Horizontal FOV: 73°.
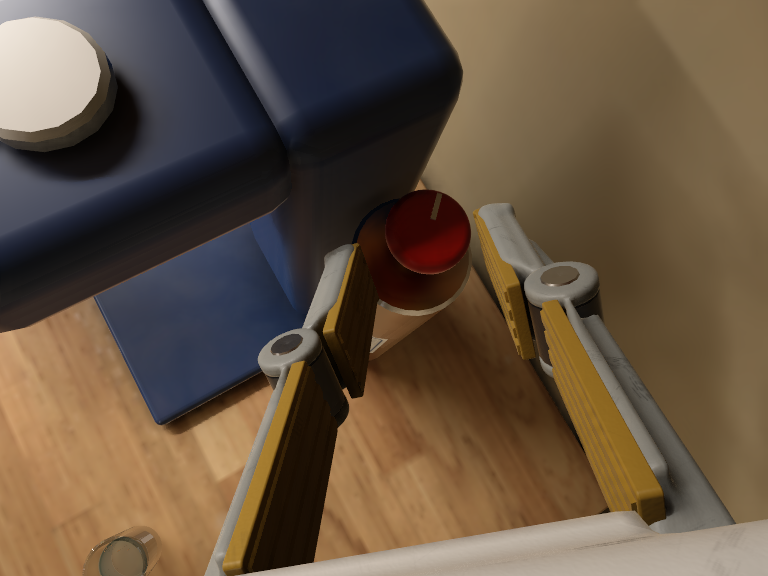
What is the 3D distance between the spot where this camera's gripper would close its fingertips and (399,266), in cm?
6.0

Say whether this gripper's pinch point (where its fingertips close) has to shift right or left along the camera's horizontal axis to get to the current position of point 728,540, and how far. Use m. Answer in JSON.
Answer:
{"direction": "right", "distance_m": 0.016}

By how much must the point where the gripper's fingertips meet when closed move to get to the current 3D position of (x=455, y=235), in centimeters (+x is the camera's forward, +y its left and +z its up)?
(2.7, -1.4, 1.7)

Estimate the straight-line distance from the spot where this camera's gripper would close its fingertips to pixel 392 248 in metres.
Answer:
0.030

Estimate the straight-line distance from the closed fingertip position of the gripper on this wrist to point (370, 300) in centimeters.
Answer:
2.3

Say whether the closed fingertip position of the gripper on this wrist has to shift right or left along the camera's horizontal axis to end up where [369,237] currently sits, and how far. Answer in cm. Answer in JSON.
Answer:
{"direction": "left", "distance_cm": 2.0}

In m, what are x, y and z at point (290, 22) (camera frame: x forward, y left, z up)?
(0.171, 0.031, 0.088)

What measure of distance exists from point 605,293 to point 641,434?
0.954 ft

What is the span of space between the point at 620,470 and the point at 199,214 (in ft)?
0.448

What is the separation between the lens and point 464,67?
0.369 metres

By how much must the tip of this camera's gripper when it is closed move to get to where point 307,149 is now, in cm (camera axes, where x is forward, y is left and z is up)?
(-0.3, 3.9, 4.2)

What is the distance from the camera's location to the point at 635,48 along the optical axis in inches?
9.40

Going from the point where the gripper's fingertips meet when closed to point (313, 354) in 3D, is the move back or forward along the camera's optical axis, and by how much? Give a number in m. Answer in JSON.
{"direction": "back", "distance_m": 0.042}

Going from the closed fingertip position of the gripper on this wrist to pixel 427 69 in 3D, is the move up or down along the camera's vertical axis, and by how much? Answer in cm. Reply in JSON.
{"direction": "up", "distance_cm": 7.1}

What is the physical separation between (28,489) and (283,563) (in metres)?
0.439

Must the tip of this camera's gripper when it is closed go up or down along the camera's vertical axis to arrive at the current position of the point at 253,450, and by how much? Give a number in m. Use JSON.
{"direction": "down", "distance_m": 0.036}

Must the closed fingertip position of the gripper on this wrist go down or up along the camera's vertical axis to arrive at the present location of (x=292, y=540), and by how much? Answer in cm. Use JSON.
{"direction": "down", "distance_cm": 5.1}

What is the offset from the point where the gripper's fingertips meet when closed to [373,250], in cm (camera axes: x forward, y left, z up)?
(5.9, 1.8, 1.4)

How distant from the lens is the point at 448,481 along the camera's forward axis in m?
0.465

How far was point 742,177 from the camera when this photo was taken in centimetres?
22.2
